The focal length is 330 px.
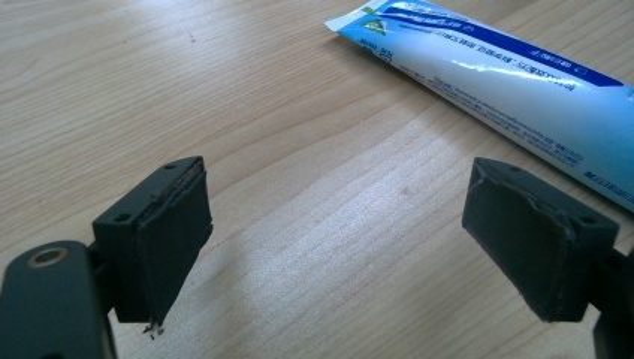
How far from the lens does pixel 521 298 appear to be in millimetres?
114

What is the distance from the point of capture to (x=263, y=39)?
178 millimetres

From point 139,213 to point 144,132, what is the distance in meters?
0.092

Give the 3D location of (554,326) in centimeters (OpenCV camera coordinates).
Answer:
(8.1, 5.0, 11.0)

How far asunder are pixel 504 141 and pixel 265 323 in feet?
0.422

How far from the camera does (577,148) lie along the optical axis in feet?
0.400

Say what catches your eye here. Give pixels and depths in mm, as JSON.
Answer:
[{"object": "tube", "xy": [495, 83], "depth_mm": 132}]

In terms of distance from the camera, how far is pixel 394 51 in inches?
6.05

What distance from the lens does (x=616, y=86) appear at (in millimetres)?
119

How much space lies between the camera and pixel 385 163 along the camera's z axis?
0.461 feet

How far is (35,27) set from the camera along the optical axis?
0.178 meters

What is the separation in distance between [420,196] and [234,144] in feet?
0.273

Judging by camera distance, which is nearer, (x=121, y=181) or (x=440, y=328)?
(x=440, y=328)

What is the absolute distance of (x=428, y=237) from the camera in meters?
0.125

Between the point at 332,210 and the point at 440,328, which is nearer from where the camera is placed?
the point at 440,328

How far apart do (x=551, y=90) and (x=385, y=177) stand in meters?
0.071

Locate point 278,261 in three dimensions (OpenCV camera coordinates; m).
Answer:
(-0.014, 0.030, 0.119)
